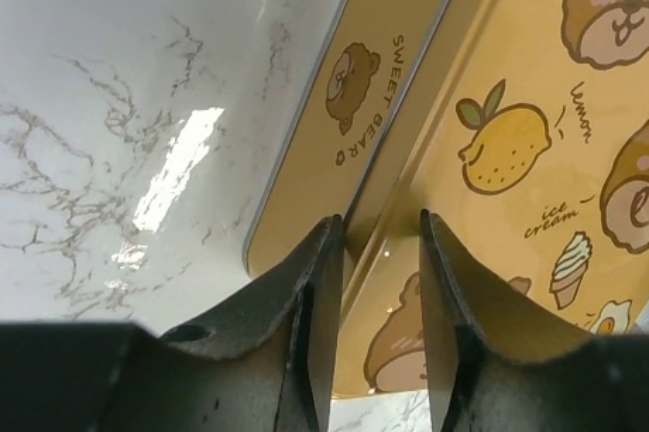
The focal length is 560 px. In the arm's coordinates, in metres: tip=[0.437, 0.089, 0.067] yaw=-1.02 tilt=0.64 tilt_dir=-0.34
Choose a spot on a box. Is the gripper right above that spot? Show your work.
Box: pixel (603, 98)
Where the gripper would land: (378, 225)
Error right in the image ≈ 0.076 m
Error up in the image ≈ 0.023 m
Image right, in the arm's axes = (cos(yaw), sin(yaw)) = (cos(-1.02), sin(-1.02)) = (0.523, -0.852)
Image up, in the arm's axes = (-sin(yaw), cos(yaw)) = (0.852, 0.523)
Move = error right * image right + error up * image up = 0.076 * (0.523, -0.852) + 0.023 * (0.852, 0.523) = (0.059, -0.053) m
Goal = tip + move = (0.437, 0.089) + (0.059, -0.053) = (0.496, 0.036) m
Length of the move = sqrt(0.059^2 + (-0.053)^2) = 0.079 m
Lined up (within 0.02 m)? 0.079 >= 0.02, so no
